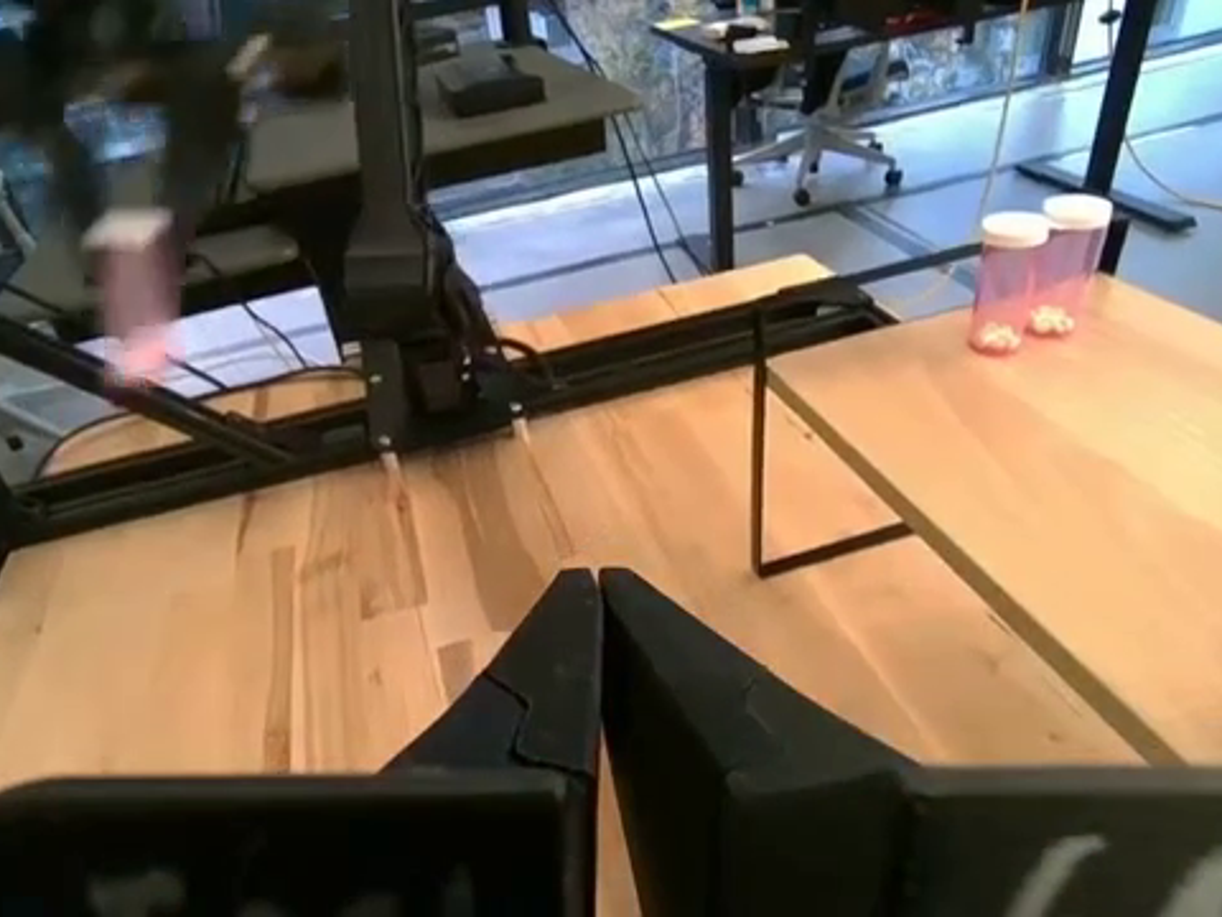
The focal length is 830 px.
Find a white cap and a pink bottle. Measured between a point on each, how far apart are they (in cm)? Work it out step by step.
White cap: at (1080, 212), depth ≈ 36.2 cm
Pink bottle: at (1011, 230), depth ≈ 36.1 cm
Offset in the image plane ≈ 3.2 cm
Depth offset = 36.2 - 36.1 = 0.1 cm
Distance = sqrt(offset in the image plane^2 + depth offset^2) = sqrt(3.2^2 + 0.1^2) = 3.2 cm
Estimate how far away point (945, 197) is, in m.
3.008
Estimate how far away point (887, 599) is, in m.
0.467
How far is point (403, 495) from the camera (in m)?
0.617
